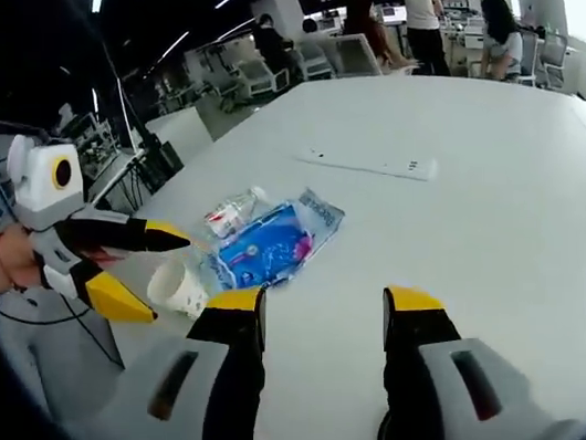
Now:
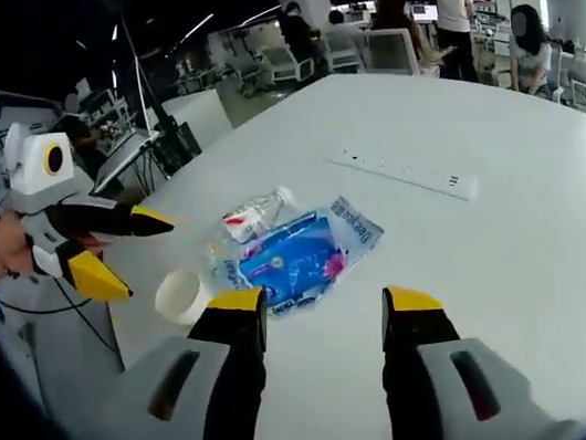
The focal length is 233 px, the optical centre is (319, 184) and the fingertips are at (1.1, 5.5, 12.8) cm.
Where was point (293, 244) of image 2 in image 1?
[265, 233]
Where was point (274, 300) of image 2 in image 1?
[252, 282]
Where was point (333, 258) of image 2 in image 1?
[301, 241]
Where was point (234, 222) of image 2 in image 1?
[215, 220]
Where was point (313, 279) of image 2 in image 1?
[284, 261]
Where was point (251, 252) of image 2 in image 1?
[230, 244]
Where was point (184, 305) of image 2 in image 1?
[171, 291]
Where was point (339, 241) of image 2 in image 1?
[306, 225]
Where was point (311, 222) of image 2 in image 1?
[280, 212]
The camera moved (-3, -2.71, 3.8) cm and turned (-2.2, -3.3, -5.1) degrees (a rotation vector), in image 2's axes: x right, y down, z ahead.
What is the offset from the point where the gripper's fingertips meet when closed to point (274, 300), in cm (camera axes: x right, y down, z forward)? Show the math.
Same point in image 1: (252, 282)
Lens distortion: too large to triangulate
Depth ≈ 25.5 cm
Right of the camera ≈ -5.4 cm
Down from the camera ≈ 14.1 cm
From the fingertips = (right, down, depth) − fingertips = (-5.4, 14.1, 25.5) − (1.1, 5.5, 12.8) = (-6.5, 8.6, 12.7) cm
Is that point where the fingertips would close? no
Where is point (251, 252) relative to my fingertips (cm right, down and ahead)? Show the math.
Same point in image 1: (230, 244)
Lens distortion: small
With the camera's turn undone = (230, 244) rotated by (2.2, 3.3, 5.1) degrees = (241, 226)
Parallax in y = 226 − 252 = -26 px
Pixels from centre = 226 − 184 = 42 px
Depth = (focal length × move down − pixels from centre × move ahead) / parallax = (233 × (-2.71) − 42 × 3.8) / (-26) = (-631.43 − 159.6) / (-26) = -791.03 / (-26) = 30.4 cm
Right of the camera ≈ -9.4 cm
Down from the camera ≈ 9.5 cm
From the fingertips = (right, down, depth) − fingertips = (-9.4, 9.5, 30.4) − (1.1, 5.5, 12.8) = (-10.5, 4.0, 17.6) cm
Is that point where the fingertips would close? no
